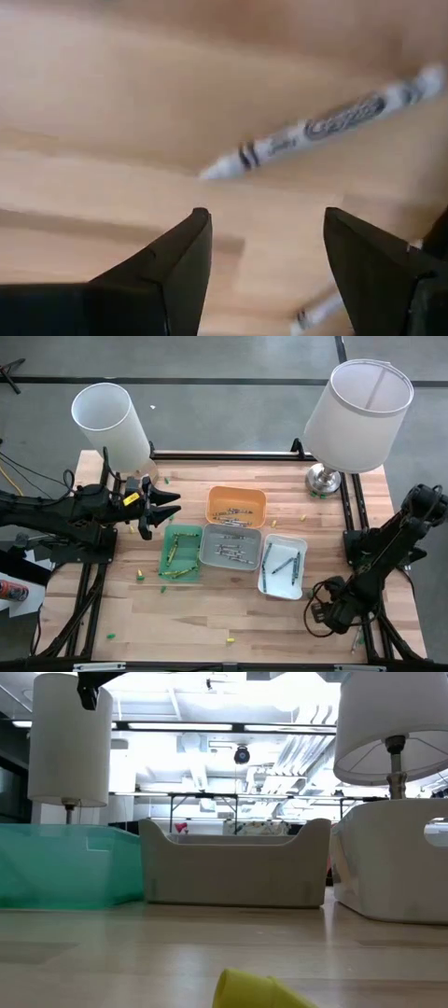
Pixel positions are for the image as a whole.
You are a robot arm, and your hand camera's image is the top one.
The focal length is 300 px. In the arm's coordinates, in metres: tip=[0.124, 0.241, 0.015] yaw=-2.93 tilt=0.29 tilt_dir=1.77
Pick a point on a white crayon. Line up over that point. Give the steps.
White crayon: pixel (322, 121)
Spot straight below the gripper: (269, 173)
Error right in the image ≈ 0.020 m
Error up in the image ≈ 0.024 m
Image right, in the arm's axes = (cos(yaw), sin(yaw)) = (cos(-2.93), sin(-2.93)) = (-0.978, -0.210)
Image up, in the arm's axes = (-sin(yaw), cos(yaw)) = (0.210, -0.978)
Move = error right · image right + error up · image up = 0.020 · (-0.978, -0.210) + 0.024 · (0.210, -0.978) = (-0.015, -0.028) m
Goal = tip + move = (0.124, 0.241) + (-0.015, -0.028) = (0.109, 0.213) m
Distance to move = √((-0.015)² + (-0.028)²) = 0.032 m
Lined up already (within 0.02 m)? 0.032 ≥ 0.02, so no
